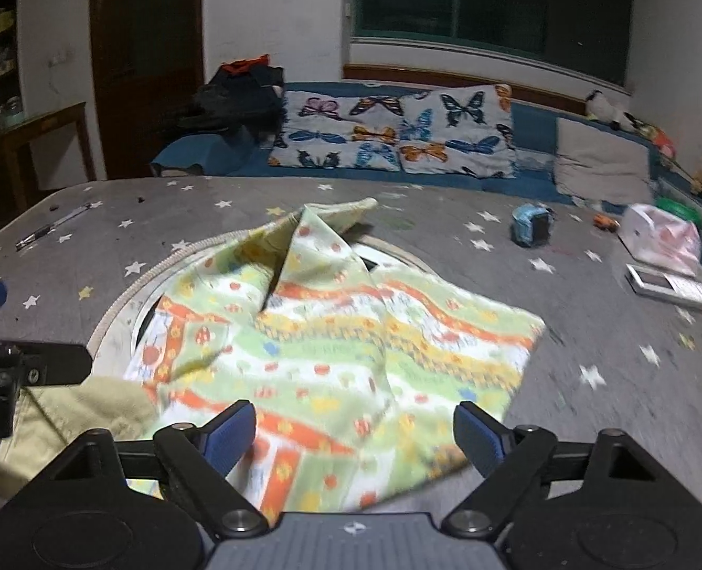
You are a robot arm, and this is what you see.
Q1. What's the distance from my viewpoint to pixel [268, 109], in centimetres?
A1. 168.6

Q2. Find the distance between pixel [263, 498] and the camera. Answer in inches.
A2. 6.0

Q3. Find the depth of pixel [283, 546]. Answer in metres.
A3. 0.048

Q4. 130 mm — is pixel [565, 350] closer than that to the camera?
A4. Nope.

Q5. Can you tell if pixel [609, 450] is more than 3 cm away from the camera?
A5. Yep.

